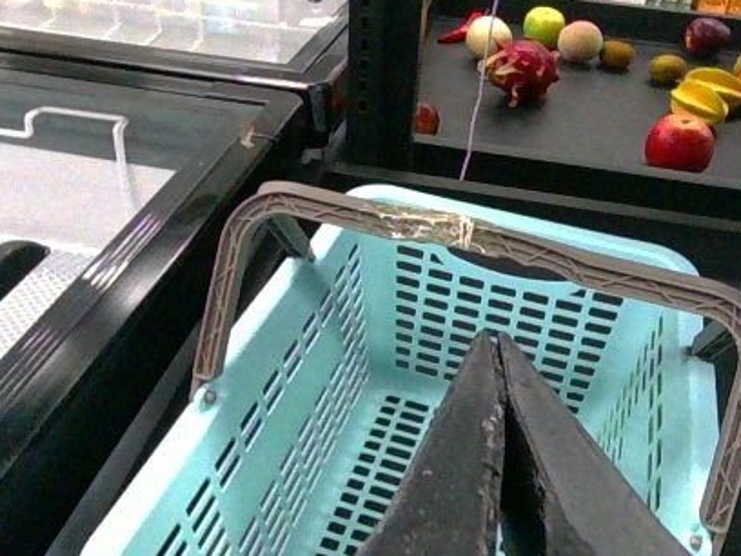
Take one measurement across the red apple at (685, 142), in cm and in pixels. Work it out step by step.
Real size ≈ 9.2 cm
Endpoints: (648, 137), (712, 146)
Size in the image = √((712 − 648)² + (146 − 137)²) = 65 px
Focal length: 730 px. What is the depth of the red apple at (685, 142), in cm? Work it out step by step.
Depth = focal length × real size ÷ size in the image = 730 × 9.2 ÷ 65 = 103.3 cm
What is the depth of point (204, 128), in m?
0.811
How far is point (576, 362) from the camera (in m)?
0.635
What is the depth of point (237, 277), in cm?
39.9
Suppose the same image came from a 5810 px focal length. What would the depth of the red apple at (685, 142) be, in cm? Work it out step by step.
Depth = focal length × real size ÷ size in the image = 5810 × 9.2 ÷ 65 = 822.3 cm
